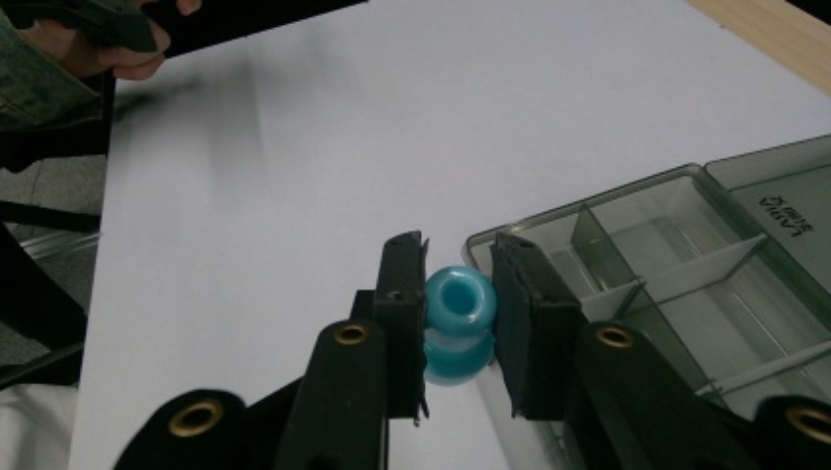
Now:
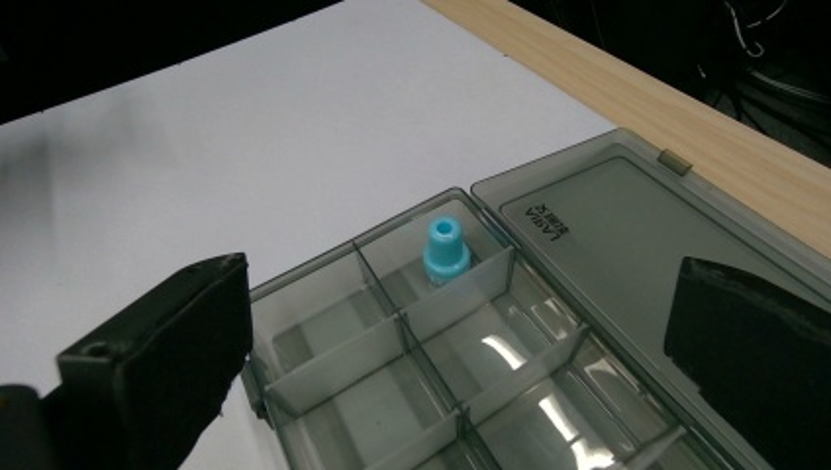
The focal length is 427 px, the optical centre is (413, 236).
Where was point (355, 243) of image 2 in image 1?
[585, 204]
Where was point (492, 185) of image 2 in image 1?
[726, 167]
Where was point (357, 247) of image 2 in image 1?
[586, 208]
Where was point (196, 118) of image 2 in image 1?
[386, 58]
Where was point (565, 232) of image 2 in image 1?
[808, 229]
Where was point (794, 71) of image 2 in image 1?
out of view
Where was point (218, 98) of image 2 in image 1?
[406, 41]
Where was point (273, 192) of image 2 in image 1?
[467, 141]
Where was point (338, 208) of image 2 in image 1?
[535, 166]
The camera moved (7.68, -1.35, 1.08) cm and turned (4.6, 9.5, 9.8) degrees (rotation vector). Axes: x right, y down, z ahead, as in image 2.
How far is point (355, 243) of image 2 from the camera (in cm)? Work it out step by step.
In image 1: (585, 204)
Lens distortion: small
With the camera's turn undone = (585, 204) rotated by (-4.6, -9.5, -9.8) degrees = (502, 218)
Shift in x = 502 - 355 = 147 px
Pixels from centre = 502 - 413 = 89 px
Depth = (focal length * move right - pixels from centre * move ahead) / shift = (427 * 7.68 - 89 * 1.08) / 147 = (3279.36 - 96.12) / 147 = 3183.24 / 147 = 21.7 cm
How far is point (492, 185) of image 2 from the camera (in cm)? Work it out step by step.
In image 1: (726, 167)
Lens distortion: small
With the camera's turn undone = (726, 167) rotated by (-4.6, -9.5, -9.8) degrees = (614, 166)
Shift in x = 614 - 492 = 122 px
Pixels from centre = 614 - 413 = 201 px
Depth = (focal length * move right - pixels from centre * move ahead) / shift = (427 * 7.68 - 201 * 1.08) / 122 = (3279.36 - 217.08) / 122 = 3062.28 / 122 = 25.1 cm
